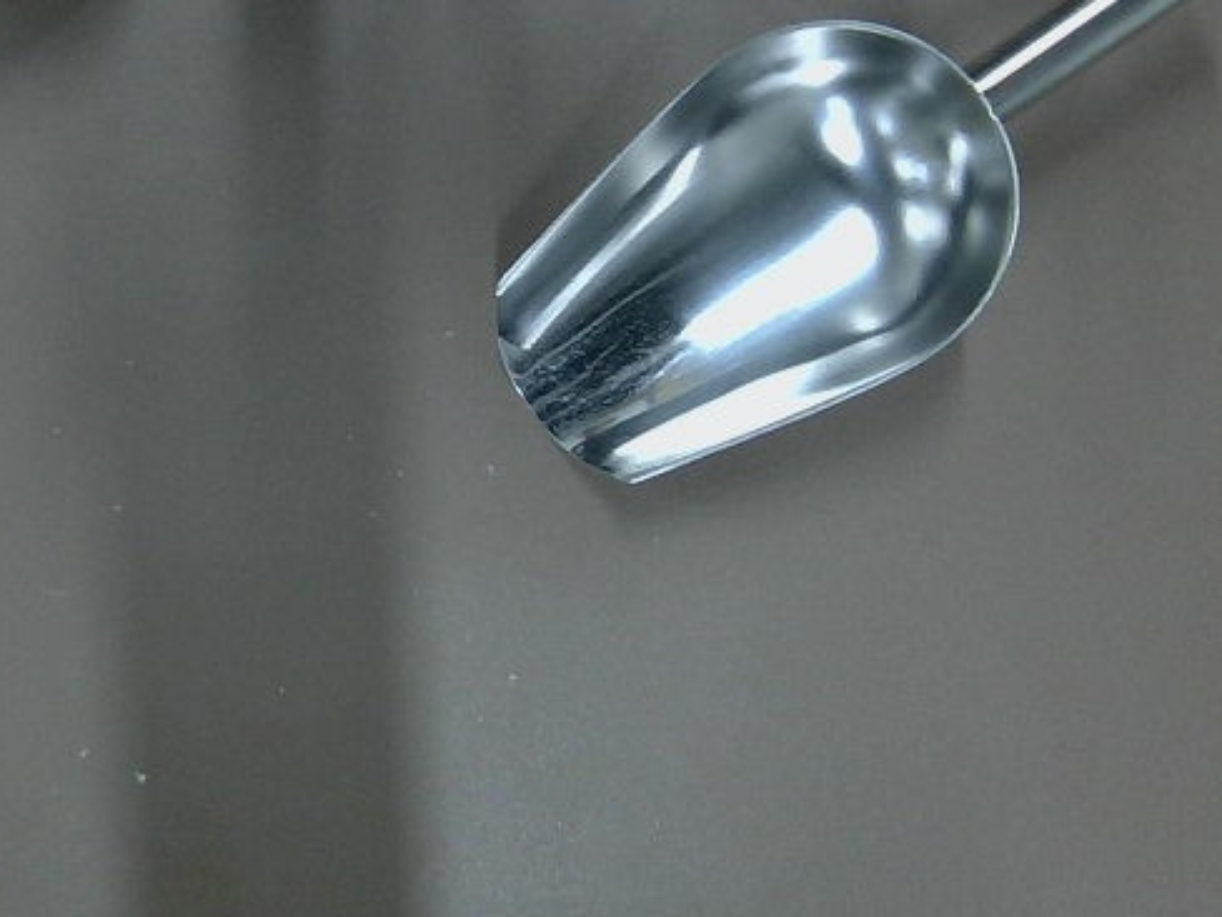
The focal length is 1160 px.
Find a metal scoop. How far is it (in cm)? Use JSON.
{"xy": [759, 249], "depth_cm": 31.8}
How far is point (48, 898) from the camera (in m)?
0.35
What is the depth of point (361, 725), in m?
0.35
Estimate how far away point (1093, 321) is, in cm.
33.6
